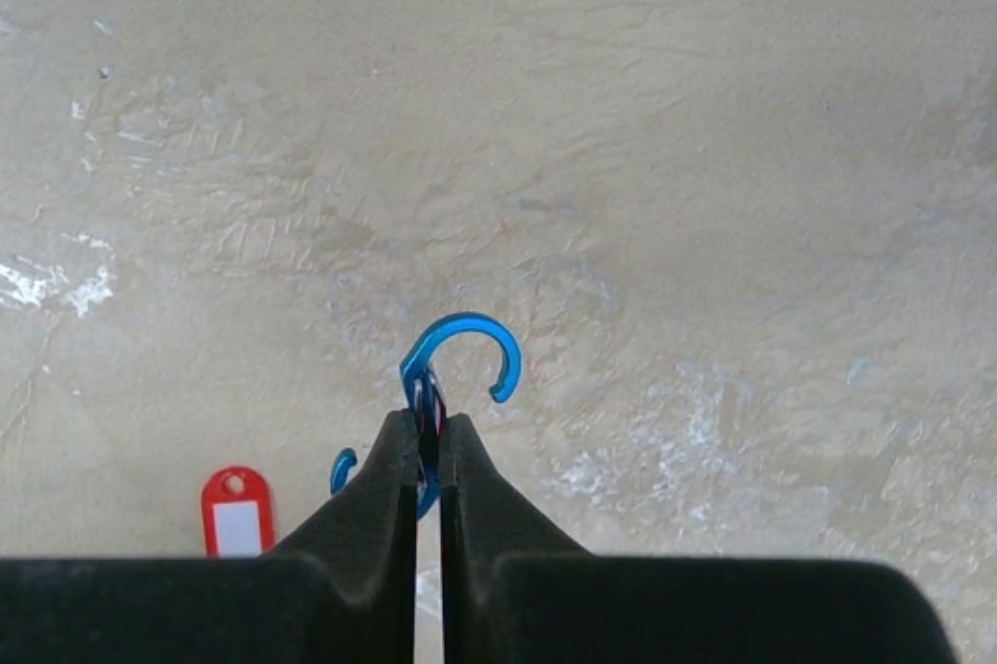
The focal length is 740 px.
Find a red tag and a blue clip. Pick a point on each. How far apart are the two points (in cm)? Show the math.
Red tag: at (234, 500), depth ≈ 24.1 cm
Blue clip: at (421, 388), depth ≈ 14.7 cm
Gap in the image plane ≈ 7.6 cm
Depth gap = 24.1 − 14.7 = 9.4 cm
Distance = √(gap in the image plane² + depth gap²) = √(7.6² + 9.4²) = 12.1 cm
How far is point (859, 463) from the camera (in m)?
0.243
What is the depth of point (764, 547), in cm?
24.7
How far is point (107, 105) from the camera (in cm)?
22.1
